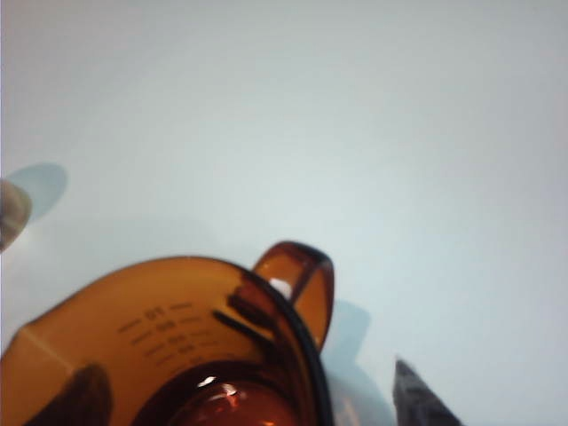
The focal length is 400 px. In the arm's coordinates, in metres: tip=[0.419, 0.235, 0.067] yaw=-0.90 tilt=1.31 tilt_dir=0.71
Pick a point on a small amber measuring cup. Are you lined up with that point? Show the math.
Small amber measuring cup: at (178, 337)
Spot straight below the gripper: (251, 368)
Gap right in the picture ≈ -0.016 m
Gap up in the picture ≈ 0.004 m
Picture right, in the arm's axes = (cos(yaw), sin(yaw)) = (cos(-0.90), sin(-0.90)) = (0.622, -0.783)
Picture up, in the arm's axes = (-sin(yaw), cos(yaw)) = (0.783, 0.622)
Move = gap right × picture right + gap up × picture up = -0.016 × (0.622, -0.783) + 0.004 × (0.783, 0.622) = (-0.007, 0.015) m
Target = tip + move = (0.419, 0.235) + (-0.007, 0.015) = (0.412, 0.250) m
Distance to move = √((-0.007)² + 0.015²) = 0.017 m
Lined up (within 0.02 m)? 0.017 < 0.02, so yes
